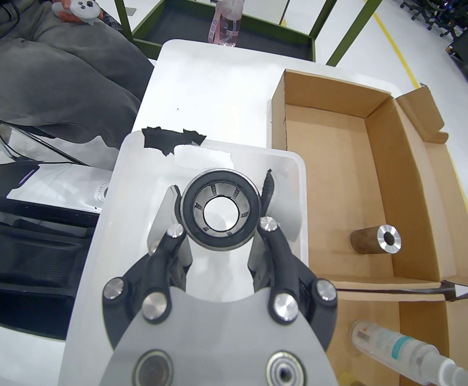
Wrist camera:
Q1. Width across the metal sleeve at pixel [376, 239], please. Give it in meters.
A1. 0.038

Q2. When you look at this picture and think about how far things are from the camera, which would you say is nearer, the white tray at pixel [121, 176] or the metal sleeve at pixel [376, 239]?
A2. white tray

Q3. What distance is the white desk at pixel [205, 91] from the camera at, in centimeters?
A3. 33.9

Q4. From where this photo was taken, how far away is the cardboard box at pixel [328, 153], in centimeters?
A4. 31.7

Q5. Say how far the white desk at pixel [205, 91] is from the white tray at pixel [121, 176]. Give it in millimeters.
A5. 251

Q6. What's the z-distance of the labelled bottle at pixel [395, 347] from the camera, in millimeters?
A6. 161

